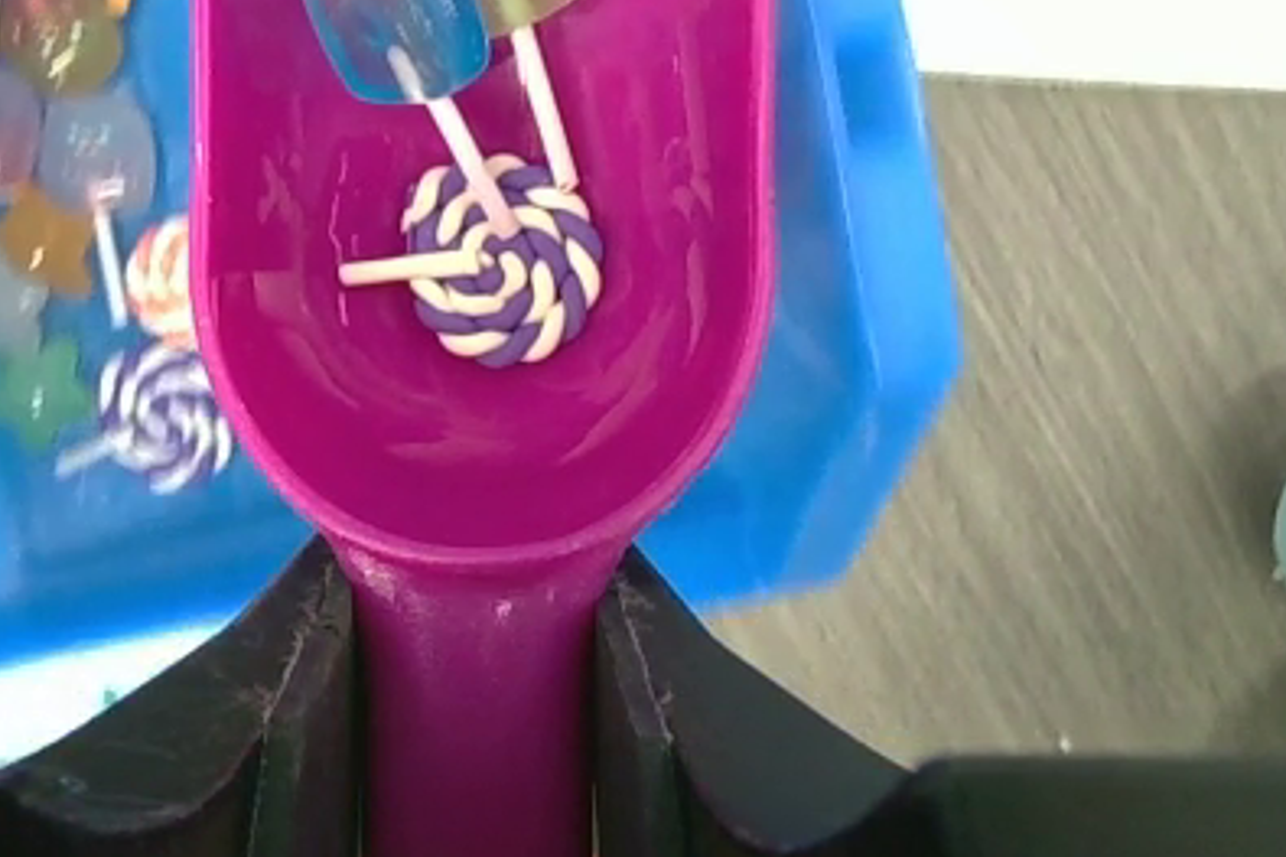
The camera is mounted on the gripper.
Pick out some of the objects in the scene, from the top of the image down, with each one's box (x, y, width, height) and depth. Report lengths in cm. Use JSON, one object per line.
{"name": "white bar", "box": [508, 26, 72, 166], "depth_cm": 13.6}
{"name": "purple white swirl lollipop", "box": [400, 153, 202, 215], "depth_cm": 13.9}
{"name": "white bar", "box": [339, 248, 143, 39], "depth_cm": 13.9}

